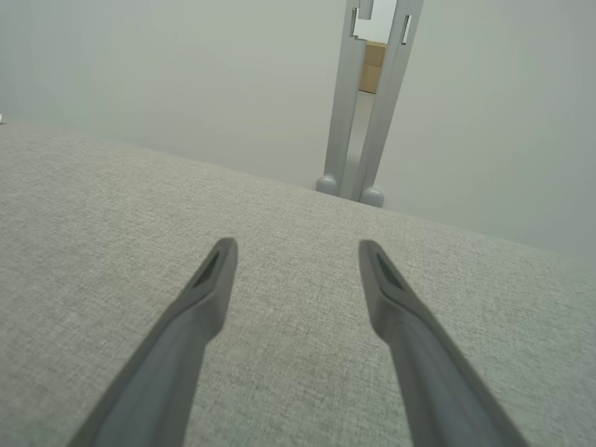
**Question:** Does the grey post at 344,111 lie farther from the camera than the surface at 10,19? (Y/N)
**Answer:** N.

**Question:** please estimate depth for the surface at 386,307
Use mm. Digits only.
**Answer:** 83

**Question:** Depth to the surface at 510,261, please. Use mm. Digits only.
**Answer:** 228

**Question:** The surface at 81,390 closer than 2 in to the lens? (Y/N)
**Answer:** N.

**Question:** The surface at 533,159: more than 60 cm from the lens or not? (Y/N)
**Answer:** N.

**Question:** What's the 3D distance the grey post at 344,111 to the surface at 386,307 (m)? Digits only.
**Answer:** 0.478

